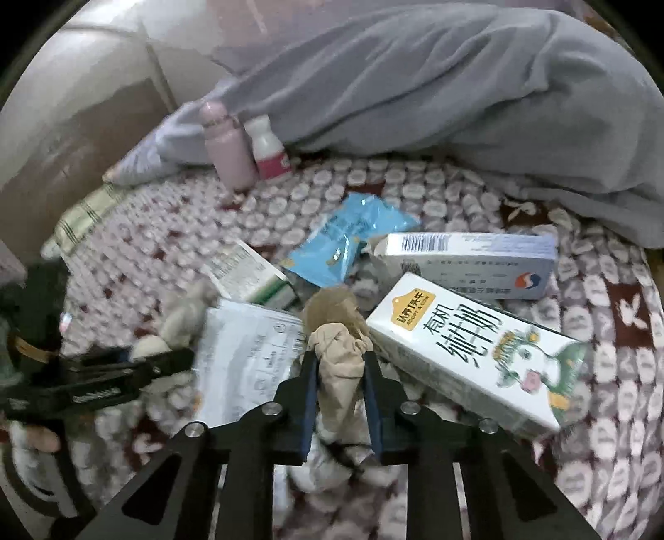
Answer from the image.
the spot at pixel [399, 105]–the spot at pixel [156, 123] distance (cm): 188
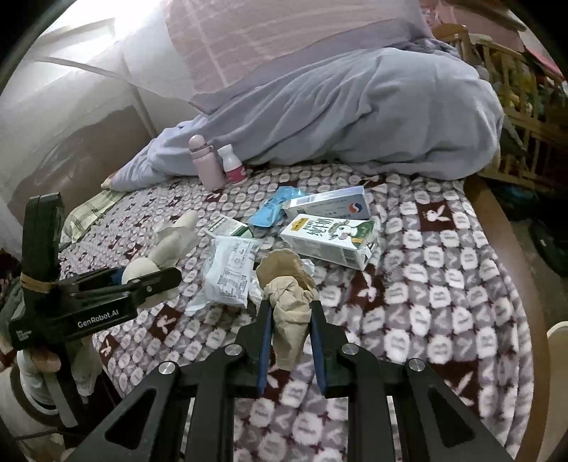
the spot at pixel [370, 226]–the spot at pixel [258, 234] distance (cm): 20
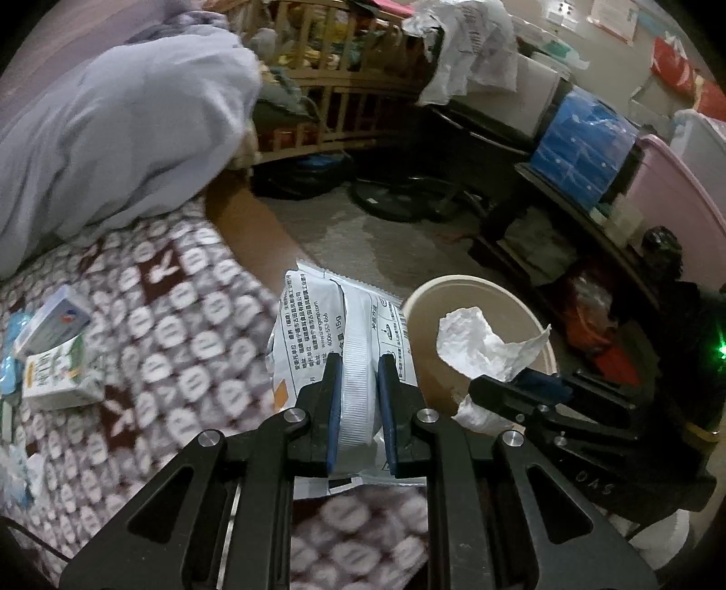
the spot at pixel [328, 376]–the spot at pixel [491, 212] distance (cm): 107
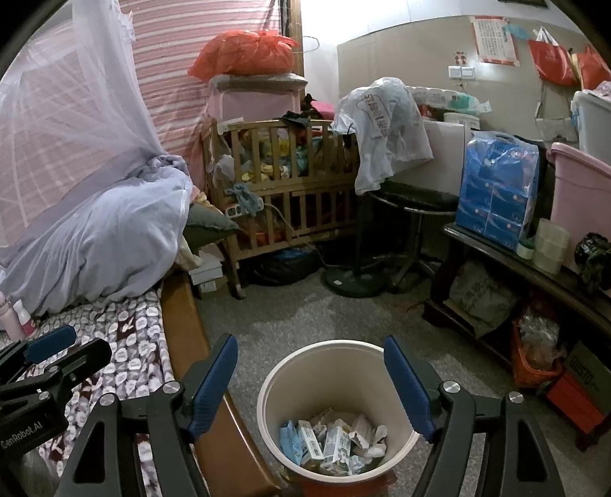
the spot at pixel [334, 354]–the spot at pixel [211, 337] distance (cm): 70
